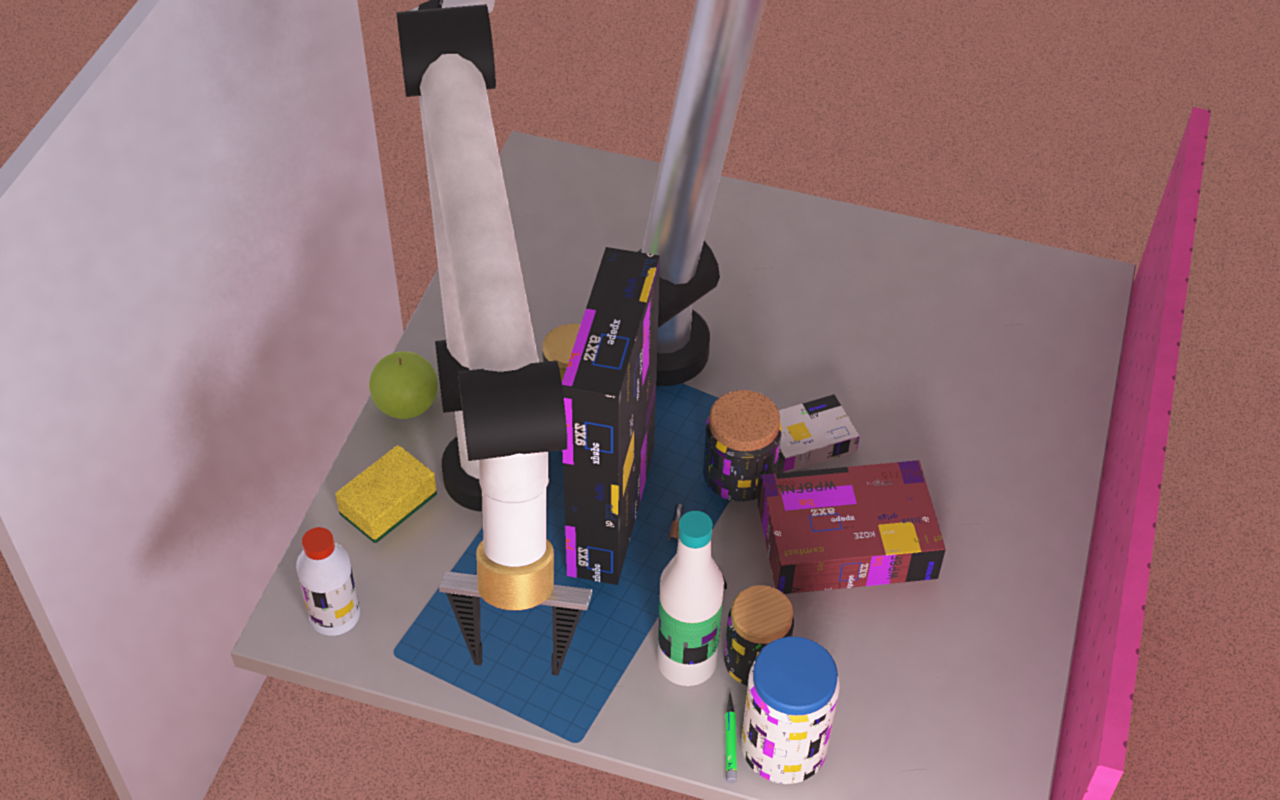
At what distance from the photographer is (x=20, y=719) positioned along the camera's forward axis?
7.683ft

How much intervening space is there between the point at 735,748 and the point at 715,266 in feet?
1.752

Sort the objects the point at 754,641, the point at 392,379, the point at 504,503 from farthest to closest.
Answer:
1. the point at 392,379
2. the point at 754,641
3. the point at 504,503

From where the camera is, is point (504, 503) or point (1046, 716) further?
point (1046, 716)

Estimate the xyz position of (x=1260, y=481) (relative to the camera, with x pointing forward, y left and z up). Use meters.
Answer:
(2.638, -0.968, -0.127)

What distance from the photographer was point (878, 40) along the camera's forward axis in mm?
3338

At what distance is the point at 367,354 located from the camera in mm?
2483

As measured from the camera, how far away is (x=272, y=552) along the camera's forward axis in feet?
7.552

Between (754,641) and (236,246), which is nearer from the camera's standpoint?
(754,641)

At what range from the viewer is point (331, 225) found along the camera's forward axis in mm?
2233

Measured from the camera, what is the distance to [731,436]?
1754mm

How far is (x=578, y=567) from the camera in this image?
68.67 inches

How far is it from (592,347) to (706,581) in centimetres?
24.0

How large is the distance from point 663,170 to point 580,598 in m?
0.478

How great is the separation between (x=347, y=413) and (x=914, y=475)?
985 millimetres

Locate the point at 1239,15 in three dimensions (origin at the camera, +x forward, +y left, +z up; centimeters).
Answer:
(340.4, -120.7, 77.4)

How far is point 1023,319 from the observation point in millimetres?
2007
